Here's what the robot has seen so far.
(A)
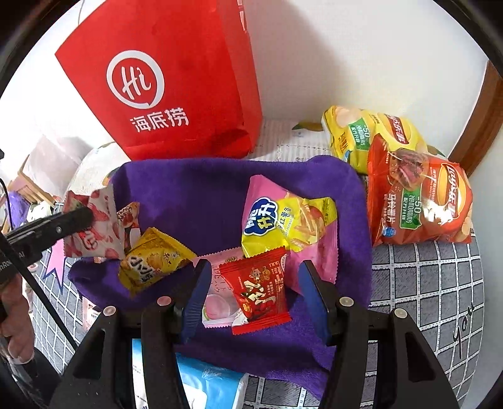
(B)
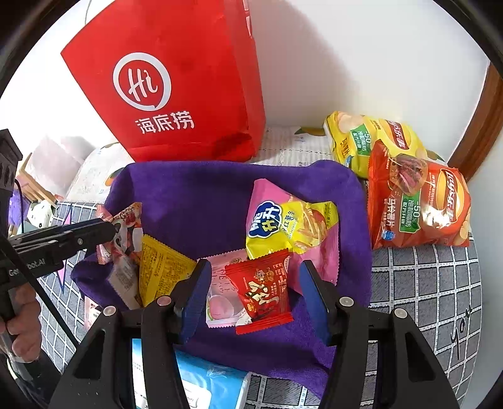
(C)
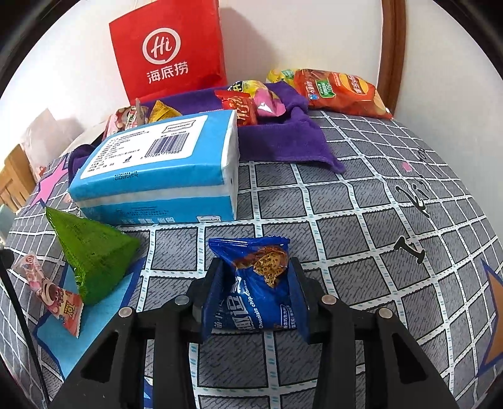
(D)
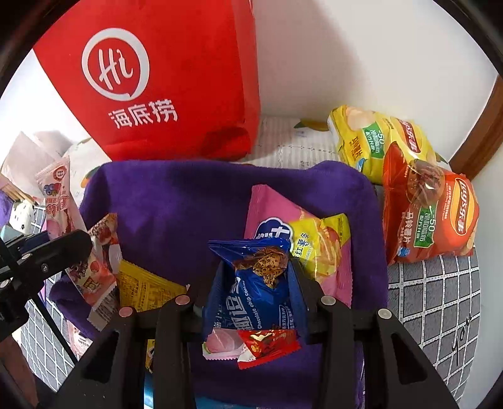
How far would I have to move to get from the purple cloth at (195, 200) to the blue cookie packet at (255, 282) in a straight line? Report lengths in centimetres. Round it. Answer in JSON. {"result_cm": 12}
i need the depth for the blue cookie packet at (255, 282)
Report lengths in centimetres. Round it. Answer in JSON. {"result_cm": 10}
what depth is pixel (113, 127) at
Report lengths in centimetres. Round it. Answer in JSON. {"result_cm": 17}
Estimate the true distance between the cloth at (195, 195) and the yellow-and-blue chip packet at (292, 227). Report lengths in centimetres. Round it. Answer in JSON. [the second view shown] {"result_cm": 14}
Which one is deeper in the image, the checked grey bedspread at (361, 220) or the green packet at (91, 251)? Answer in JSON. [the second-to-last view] {"result": "checked grey bedspread"}
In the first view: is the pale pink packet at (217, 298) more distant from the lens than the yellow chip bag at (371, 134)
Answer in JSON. {"result": false}
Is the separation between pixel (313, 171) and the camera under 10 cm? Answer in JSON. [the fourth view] {"result": false}
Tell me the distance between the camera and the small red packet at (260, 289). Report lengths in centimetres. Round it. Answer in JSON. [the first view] {"result_cm": 14}
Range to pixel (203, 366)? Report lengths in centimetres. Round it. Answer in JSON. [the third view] {"result_cm": 8}
